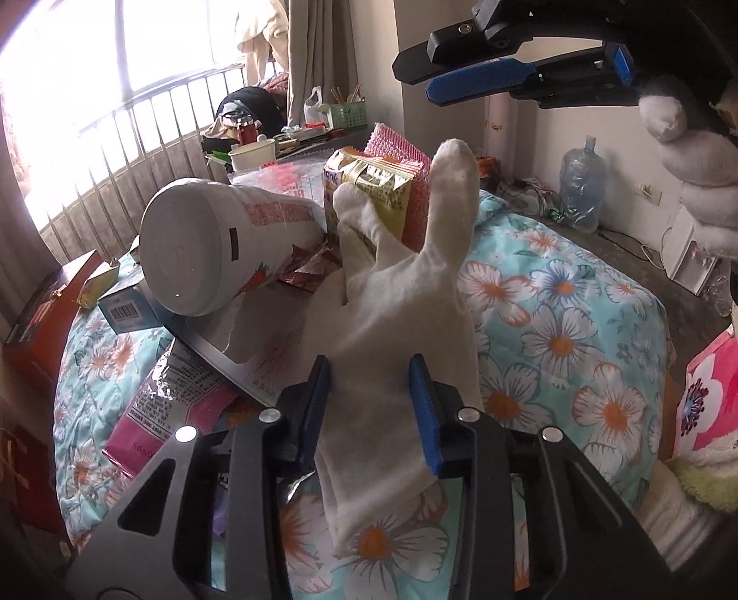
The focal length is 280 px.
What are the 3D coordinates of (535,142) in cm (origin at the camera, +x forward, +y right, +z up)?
(124.8, 93.9, 85.9)

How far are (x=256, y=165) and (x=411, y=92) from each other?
3.703 feet

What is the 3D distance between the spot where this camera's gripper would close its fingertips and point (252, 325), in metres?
0.074

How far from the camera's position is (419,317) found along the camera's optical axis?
0.397 feet

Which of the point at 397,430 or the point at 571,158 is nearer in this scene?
the point at 397,430

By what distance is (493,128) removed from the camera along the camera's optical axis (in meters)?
1.206

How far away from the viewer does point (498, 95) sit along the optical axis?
1.072 metres

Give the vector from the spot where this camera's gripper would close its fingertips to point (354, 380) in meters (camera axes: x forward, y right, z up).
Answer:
(-0.013, -0.007, -0.002)

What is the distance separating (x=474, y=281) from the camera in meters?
0.225

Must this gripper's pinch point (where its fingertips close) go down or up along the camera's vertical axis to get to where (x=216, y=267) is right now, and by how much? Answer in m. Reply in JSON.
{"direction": "up", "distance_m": 0.046}

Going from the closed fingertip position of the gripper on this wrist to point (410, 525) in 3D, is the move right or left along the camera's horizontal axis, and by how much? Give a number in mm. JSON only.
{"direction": "right", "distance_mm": 19}

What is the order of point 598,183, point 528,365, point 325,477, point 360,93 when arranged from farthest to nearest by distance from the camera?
point 360,93, point 598,183, point 528,365, point 325,477

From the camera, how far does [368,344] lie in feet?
0.396

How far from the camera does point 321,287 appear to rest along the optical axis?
0.556 ft

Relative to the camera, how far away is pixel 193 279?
106mm

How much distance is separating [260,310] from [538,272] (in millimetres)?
225

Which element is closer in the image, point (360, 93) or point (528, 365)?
point (528, 365)

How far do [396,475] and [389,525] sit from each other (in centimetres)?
4.3

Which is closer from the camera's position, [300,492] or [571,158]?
[300,492]

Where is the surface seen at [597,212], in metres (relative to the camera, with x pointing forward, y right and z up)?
(1.079, 1.174, 0.420)

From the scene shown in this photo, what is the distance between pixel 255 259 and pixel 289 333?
0.160ft

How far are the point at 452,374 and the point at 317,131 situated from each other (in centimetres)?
123.8

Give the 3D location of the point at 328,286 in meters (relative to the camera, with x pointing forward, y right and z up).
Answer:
(0.167, -0.025, 0.004)

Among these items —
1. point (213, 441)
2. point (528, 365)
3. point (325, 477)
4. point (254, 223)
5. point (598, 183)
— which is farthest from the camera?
point (598, 183)

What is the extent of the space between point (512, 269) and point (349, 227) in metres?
0.154

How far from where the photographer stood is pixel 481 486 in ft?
0.162

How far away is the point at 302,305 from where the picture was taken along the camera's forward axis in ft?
0.561
